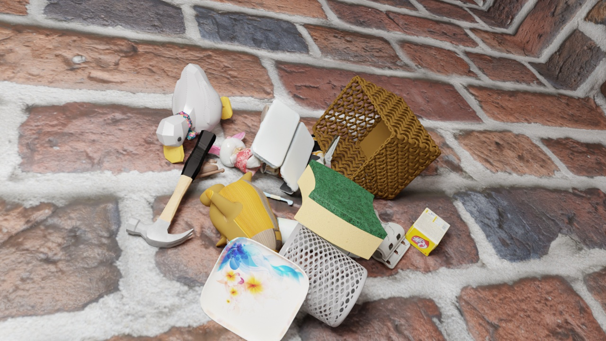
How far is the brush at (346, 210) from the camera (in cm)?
104.2
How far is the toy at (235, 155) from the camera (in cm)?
116.7
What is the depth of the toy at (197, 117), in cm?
116.6
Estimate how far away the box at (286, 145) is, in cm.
115.6
